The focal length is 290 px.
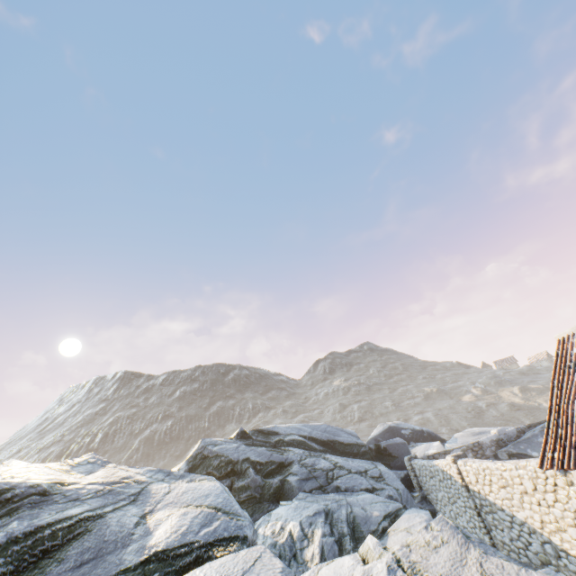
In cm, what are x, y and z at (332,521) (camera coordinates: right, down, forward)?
(150, 787, 970)

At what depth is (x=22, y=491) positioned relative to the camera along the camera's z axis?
7906 mm

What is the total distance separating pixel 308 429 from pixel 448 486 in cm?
956

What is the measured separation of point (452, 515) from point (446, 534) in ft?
47.0

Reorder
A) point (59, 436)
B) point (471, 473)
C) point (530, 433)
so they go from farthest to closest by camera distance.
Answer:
point (59, 436), point (530, 433), point (471, 473)

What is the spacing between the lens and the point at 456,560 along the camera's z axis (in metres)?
3.36

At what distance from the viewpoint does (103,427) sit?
79500mm

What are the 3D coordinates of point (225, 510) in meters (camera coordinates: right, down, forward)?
(-1.83, 6.52, 8.43)

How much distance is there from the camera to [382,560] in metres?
3.71

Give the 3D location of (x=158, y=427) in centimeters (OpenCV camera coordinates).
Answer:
(-3495, 3787, 7794)

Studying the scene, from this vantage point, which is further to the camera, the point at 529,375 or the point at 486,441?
the point at 529,375

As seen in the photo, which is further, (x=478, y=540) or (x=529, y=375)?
(x=529, y=375)

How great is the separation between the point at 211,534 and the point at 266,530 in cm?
370

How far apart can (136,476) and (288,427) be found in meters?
11.6

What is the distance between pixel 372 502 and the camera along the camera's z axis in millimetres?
10852

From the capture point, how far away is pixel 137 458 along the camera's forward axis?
68125mm

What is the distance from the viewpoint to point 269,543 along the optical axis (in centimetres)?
905

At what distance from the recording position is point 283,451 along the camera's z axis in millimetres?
17234

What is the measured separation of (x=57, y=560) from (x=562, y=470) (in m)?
12.2

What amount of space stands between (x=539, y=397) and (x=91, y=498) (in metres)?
73.9

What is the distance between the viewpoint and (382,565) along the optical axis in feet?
11.9

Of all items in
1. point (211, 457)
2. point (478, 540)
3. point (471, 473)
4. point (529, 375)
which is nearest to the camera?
point (478, 540)

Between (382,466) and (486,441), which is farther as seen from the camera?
(486,441)
